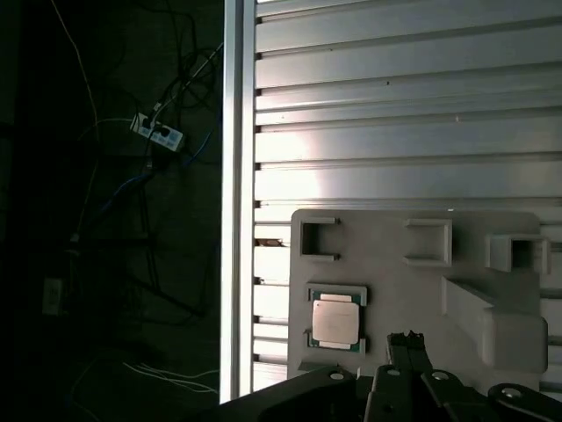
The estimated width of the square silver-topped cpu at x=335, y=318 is 4.1 centimeters.
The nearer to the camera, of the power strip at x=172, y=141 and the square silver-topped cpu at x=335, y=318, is the square silver-topped cpu.
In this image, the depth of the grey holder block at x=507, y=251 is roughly 25.9 centimeters.
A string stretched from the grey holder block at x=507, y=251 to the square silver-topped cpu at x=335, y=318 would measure 15.1 centimeters.
